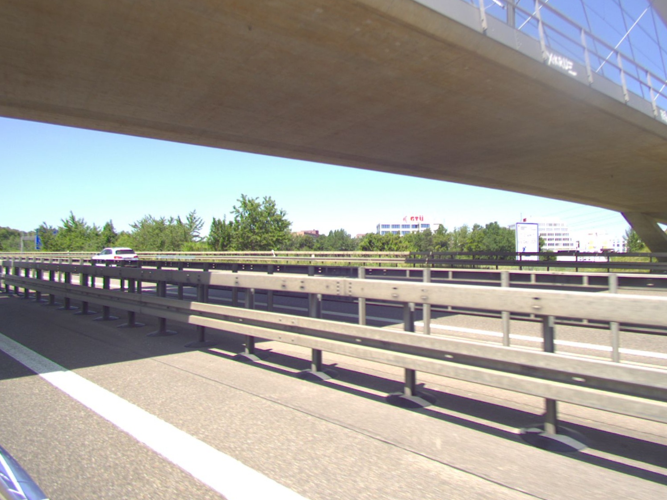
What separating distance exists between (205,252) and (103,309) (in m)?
36.6

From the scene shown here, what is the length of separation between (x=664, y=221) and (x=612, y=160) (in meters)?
28.4

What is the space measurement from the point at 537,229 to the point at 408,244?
18.5 meters

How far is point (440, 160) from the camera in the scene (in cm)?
1959

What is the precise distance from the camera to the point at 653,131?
47.7 ft

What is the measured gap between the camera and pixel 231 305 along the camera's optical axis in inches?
496

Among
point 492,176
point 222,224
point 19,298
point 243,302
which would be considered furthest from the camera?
point 222,224

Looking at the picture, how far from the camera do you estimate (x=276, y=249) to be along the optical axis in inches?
1671

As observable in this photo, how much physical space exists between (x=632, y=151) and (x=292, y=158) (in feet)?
45.4

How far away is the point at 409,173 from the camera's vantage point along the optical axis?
871 inches

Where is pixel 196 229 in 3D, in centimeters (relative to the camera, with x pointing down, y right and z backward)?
(-237, -1650, -5473)

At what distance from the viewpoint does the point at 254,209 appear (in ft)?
137

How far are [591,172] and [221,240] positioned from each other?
3422 cm

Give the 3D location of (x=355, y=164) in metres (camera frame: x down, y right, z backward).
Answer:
(-3.76, 1.01, -20.15)

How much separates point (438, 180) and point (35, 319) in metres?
19.4

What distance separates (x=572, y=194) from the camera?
96.6 ft

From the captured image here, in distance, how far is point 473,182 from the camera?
81.9ft

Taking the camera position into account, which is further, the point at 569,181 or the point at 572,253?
the point at 569,181

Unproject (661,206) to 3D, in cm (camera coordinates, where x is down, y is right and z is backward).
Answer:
(-334, 2636, -3441)

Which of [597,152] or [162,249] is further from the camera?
[162,249]

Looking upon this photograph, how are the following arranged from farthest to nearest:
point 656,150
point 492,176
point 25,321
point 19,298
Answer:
point 492,176
point 656,150
point 19,298
point 25,321

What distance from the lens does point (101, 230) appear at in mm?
79551

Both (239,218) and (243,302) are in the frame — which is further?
(239,218)
